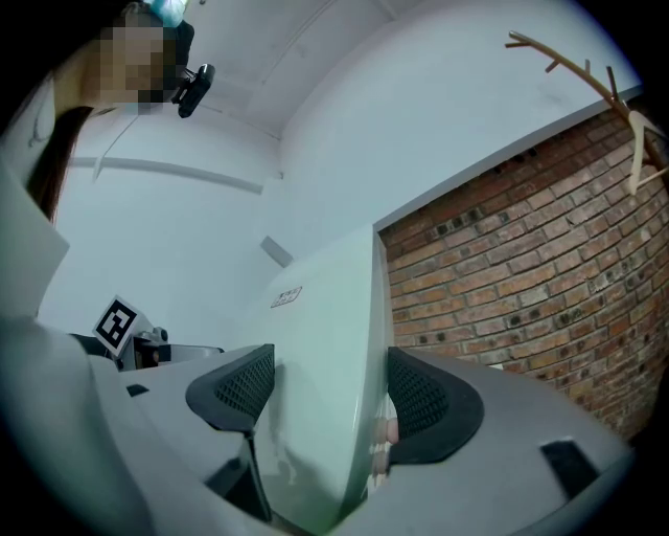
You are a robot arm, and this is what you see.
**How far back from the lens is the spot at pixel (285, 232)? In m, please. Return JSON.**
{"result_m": 1.006}

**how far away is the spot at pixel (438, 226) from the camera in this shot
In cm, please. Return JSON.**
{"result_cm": 56.3}

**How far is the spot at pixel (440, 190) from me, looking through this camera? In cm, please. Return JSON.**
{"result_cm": 46.7}

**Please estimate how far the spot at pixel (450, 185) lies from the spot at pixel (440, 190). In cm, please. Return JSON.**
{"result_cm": 3.8}

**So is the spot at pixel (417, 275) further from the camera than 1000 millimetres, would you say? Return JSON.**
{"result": false}

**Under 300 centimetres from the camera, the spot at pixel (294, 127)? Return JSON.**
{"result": true}

